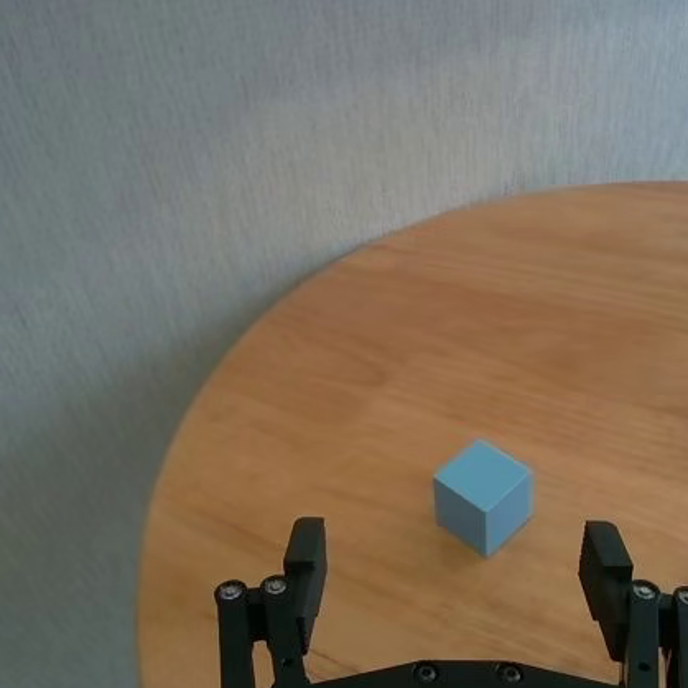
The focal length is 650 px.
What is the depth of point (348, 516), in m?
0.296
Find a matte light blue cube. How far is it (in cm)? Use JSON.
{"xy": [484, 488], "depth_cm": 26.2}
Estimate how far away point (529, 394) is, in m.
0.352
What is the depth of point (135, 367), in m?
0.450
